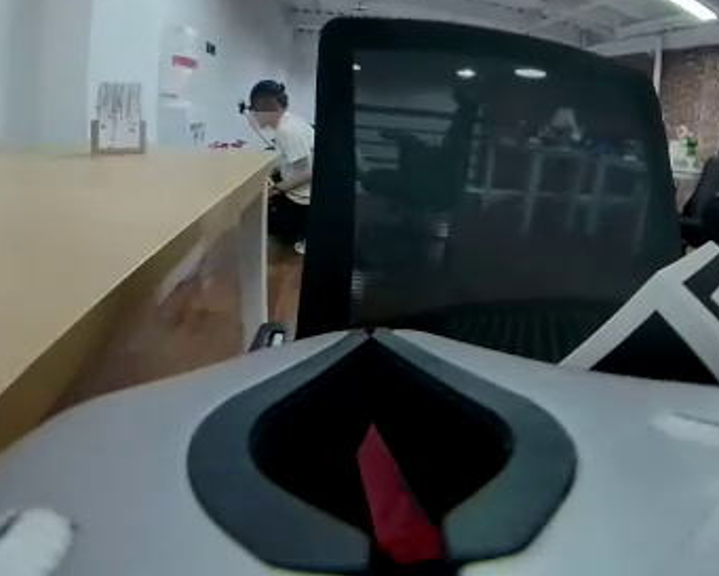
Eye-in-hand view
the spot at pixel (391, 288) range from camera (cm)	30.5
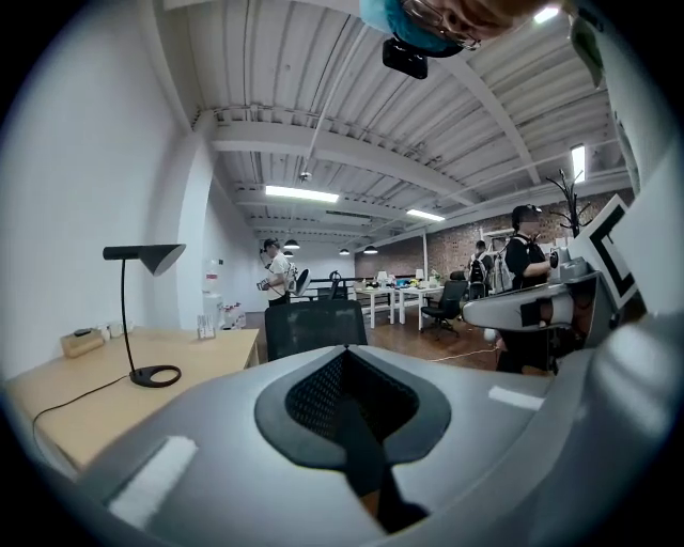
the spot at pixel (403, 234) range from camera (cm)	540.4
